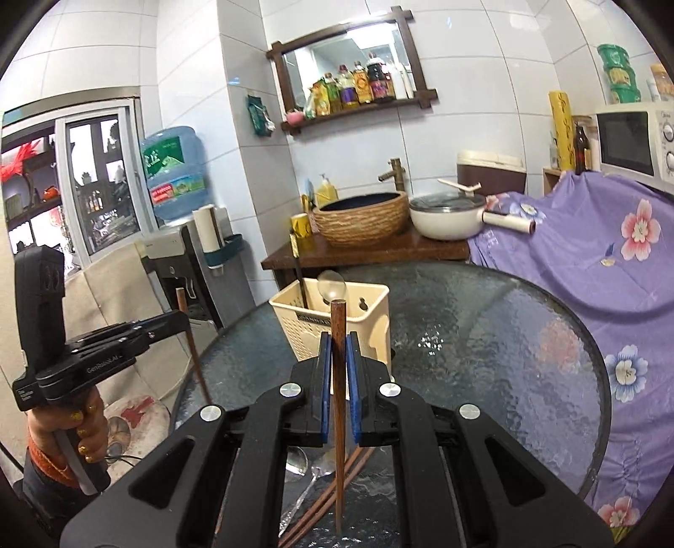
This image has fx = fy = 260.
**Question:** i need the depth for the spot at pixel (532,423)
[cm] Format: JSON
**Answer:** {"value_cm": 21.1}

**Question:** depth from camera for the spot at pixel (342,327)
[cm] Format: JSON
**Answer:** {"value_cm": 12.2}

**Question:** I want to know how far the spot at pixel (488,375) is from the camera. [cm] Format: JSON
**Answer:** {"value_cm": 31.2}

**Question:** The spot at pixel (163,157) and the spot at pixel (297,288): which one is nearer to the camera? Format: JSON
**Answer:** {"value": "spot at pixel (297,288)"}

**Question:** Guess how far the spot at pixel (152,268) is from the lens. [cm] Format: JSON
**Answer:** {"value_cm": 99.8}

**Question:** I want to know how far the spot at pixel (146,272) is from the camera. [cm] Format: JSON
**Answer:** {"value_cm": 98.2}

